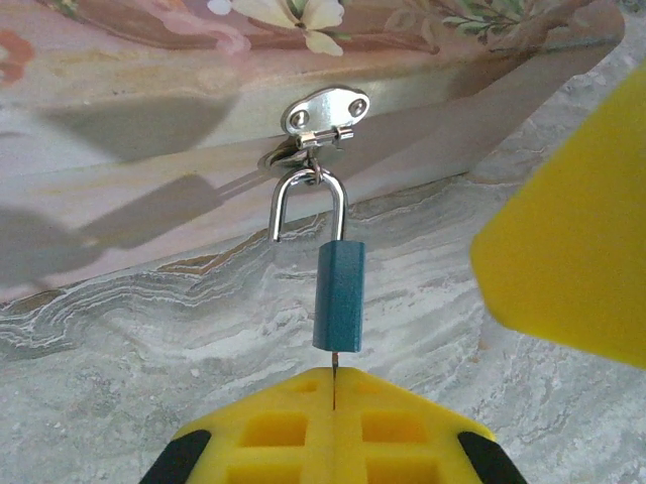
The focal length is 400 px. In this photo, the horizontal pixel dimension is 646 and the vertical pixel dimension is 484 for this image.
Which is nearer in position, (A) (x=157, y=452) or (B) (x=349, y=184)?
(A) (x=157, y=452)

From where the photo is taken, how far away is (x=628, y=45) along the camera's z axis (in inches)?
11.90

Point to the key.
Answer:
(334,359)

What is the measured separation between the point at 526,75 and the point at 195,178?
0.352ft

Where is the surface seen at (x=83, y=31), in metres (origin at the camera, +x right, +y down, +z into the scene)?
(-0.046, -0.040, 0.073)

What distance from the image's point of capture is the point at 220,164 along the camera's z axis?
10.4 cm

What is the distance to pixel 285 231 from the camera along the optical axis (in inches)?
6.42

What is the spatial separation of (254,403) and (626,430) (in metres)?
0.18

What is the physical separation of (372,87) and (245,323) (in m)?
0.09

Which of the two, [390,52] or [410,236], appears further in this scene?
[410,236]

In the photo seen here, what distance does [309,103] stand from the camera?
9.0 cm

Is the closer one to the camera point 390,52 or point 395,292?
point 390,52

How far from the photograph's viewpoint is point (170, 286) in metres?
0.14

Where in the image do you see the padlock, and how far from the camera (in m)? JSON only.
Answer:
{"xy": [338, 294], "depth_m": 0.088}

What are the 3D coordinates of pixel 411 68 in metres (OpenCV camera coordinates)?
(0.021, -0.043, 0.097)

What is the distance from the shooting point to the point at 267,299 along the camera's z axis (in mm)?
150

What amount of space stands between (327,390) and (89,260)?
3.59 inches

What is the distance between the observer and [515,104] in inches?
5.75

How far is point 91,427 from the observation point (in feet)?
0.40
